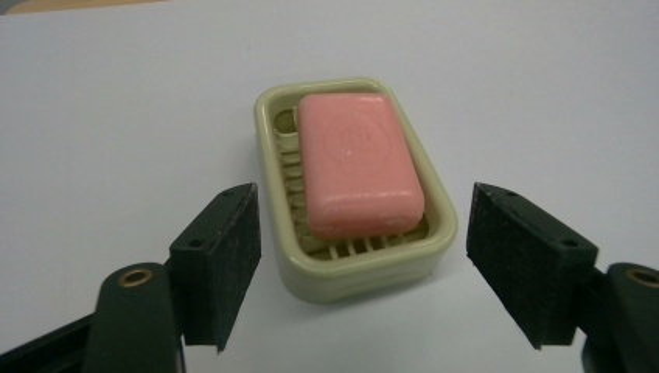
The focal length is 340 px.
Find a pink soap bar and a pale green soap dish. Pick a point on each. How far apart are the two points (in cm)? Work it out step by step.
Pink soap bar: at (362, 188), depth ≈ 15.3 cm
Pale green soap dish: at (339, 268), depth ≈ 14.0 cm
Difference across the image ≈ 3.5 cm
Depth difference = 15.3 - 14.0 = 1.3 cm
Straight-line distance = √(difference across the image² + depth difference²) = √(3.5² + 1.3²) = 3.7 cm
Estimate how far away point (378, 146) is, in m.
0.166
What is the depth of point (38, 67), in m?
0.246
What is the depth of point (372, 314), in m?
0.161
